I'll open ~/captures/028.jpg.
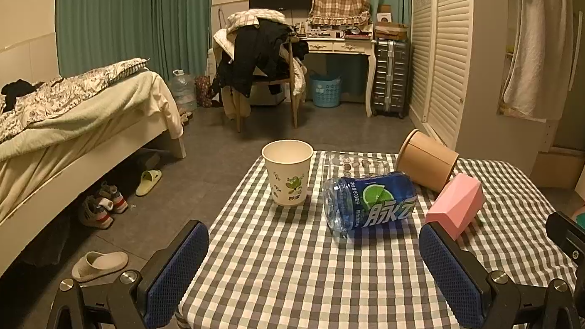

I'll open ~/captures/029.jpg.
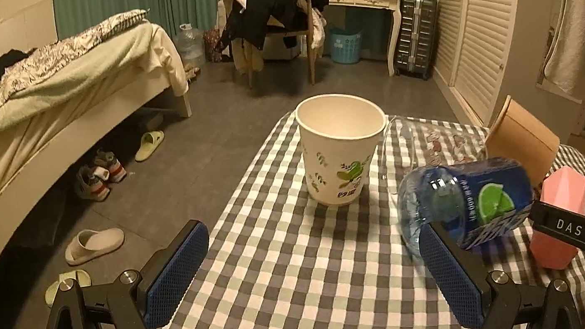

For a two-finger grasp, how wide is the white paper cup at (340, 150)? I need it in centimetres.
about 5.9 centimeters
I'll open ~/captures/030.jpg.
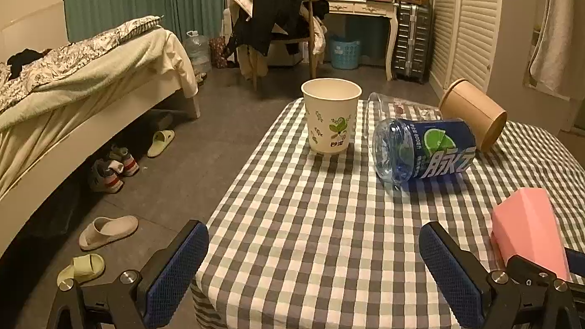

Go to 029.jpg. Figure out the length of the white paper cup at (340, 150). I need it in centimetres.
about 9.3 centimeters
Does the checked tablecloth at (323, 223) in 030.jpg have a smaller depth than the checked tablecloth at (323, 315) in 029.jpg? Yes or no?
no
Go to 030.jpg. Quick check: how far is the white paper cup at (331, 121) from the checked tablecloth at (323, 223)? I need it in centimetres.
about 11.6 centimeters
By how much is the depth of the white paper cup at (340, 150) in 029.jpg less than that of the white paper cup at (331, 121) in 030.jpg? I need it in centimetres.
10.9 centimeters
